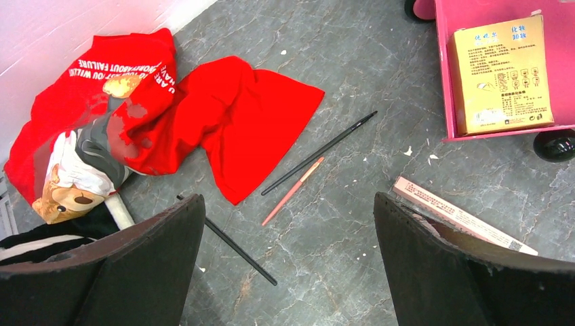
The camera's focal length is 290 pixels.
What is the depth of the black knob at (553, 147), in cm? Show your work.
Actual span ≈ 2.6 cm
Edge pixels: (553, 130), (553, 161)
Span in pixels = 161 − 130 = 31 px
Depth = focal length × actual span ÷ span in pixels = 290 × 2.6 ÷ 31 = 24.3 cm
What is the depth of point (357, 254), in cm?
30.2
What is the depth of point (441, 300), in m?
0.082
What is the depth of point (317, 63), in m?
0.368
